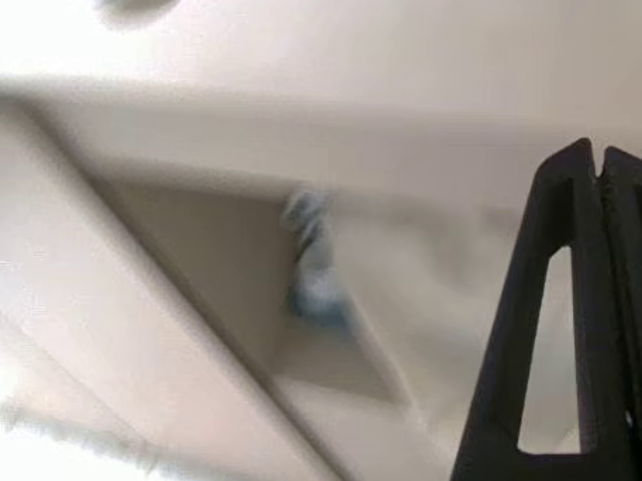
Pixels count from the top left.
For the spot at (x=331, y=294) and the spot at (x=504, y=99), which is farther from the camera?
The spot at (x=331, y=294).
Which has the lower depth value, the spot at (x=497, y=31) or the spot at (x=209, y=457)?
The spot at (x=497, y=31).
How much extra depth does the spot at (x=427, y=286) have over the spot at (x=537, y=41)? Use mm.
About 382 mm.
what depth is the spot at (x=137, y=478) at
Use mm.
About 1628 mm.
